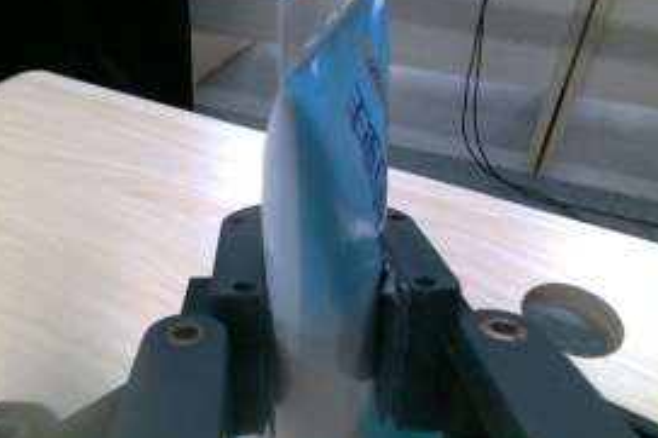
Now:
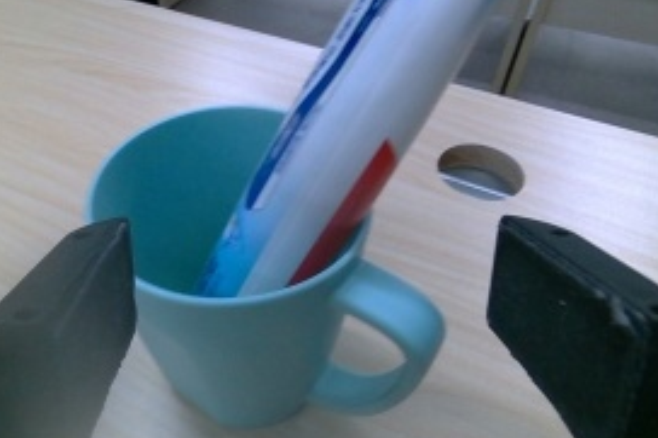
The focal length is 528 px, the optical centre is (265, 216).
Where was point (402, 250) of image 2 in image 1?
hidden
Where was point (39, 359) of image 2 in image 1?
on the gripper
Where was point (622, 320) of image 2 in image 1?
on the gripper
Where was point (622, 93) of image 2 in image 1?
out of view
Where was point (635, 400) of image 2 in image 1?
on the gripper
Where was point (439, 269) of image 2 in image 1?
out of view
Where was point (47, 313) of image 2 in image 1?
on the gripper
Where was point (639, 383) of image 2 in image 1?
on the gripper
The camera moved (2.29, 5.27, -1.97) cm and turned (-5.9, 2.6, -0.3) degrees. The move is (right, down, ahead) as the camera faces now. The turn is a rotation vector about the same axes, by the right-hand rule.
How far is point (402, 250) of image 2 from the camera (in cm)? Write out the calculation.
In image 1: hidden, so can't triangulate
Depth ~ 27.3 cm
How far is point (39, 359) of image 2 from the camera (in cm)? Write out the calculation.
In image 1: it moves with the camera, so can't triangulate
Depth ~ 6.6 cm
